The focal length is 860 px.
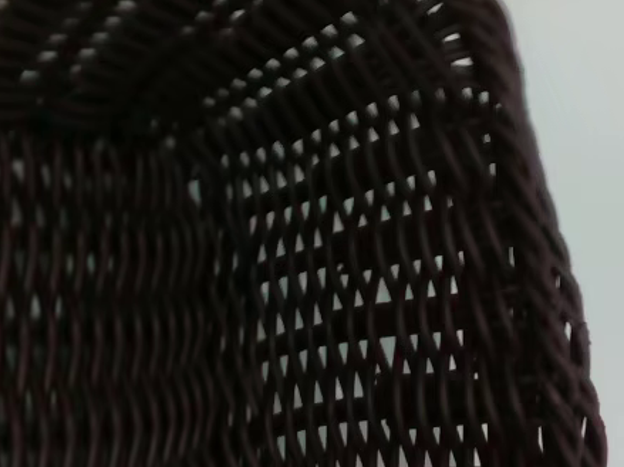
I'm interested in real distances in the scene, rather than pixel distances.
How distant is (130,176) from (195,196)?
19 mm

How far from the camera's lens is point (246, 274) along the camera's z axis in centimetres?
23.3

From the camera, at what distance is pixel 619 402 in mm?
320

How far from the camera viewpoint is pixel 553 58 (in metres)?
0.35

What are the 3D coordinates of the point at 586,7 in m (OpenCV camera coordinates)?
(0.119, -0.098, 0.366)

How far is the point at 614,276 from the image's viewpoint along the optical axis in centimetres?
33.6

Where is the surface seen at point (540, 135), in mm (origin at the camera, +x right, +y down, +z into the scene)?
(90, -39, 333)

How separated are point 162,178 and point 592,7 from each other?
8.99 inches

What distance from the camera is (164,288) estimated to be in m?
0.23

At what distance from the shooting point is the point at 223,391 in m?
0.23

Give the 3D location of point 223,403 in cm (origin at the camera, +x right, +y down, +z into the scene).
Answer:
(-2.3, 4.5, 23.0)

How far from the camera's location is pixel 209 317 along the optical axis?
0.764 ft

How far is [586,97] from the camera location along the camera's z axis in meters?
0.35

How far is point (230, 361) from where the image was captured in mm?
232
